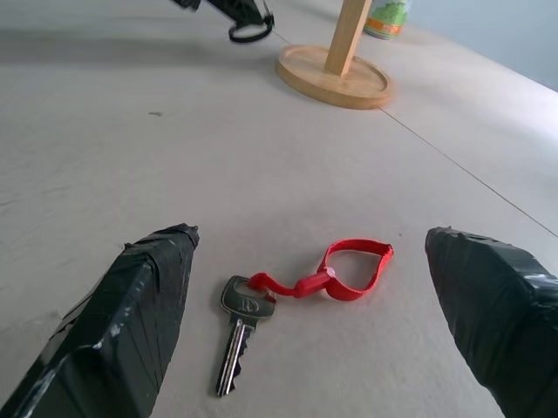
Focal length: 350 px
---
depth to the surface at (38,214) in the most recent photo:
0.163m
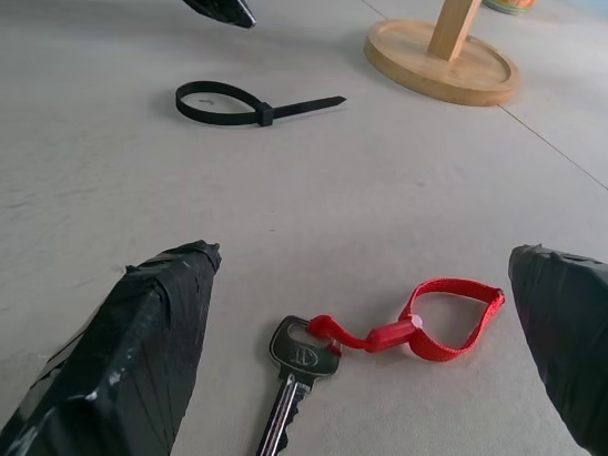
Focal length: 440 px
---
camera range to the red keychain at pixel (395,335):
0.147m
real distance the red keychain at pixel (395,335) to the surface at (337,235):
0.058m
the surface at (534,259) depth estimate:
0.089m
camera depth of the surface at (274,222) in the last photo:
0.188m
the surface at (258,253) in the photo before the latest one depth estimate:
0.174m
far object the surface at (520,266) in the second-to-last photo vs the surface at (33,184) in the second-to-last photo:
The surface at (33,184) in the second-to-last photo
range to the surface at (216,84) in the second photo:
0.253m
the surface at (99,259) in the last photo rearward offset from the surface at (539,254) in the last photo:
0.072m
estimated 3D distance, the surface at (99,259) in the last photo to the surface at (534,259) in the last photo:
0.141m
